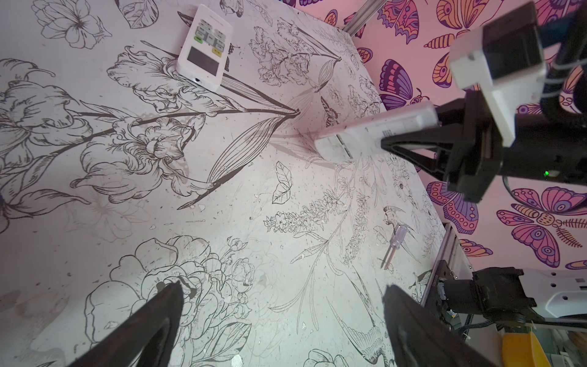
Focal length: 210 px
### Find which of pixel (62,58) and pixel (373,325) lies farther from the camera.
pixel (373,325)

### Find which of pixel (442,65) and pixel (163,158) lies farther from the camera.
pixel (442,65)

### Find which of pixel (59,106) and pixel (344,224) lies farther from the camera.
pixel (344,224)

### Is pixel (217,198) in excess of 100 millimetres from the lens? Yes or no?
yes

### How far is pixel (344,224) away from pixel (442,65)? A rough figure will do. Write numbers in words.
six hundred seven millimetres

